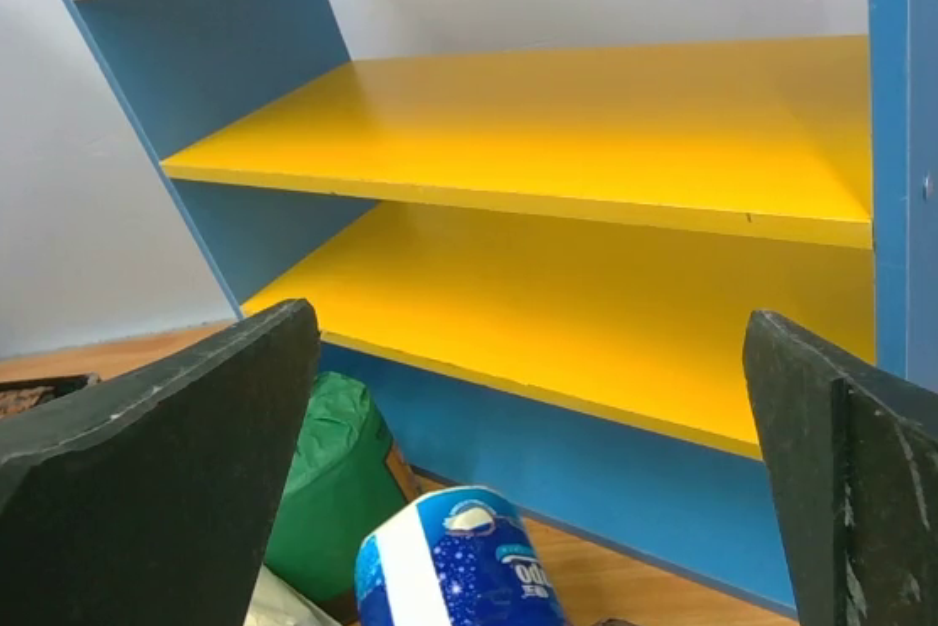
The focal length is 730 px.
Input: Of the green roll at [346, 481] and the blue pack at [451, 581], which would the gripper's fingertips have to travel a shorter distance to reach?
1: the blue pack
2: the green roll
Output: 1
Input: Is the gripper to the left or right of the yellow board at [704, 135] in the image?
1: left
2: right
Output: 1
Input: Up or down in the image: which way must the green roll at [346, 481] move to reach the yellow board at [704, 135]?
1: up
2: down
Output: 1
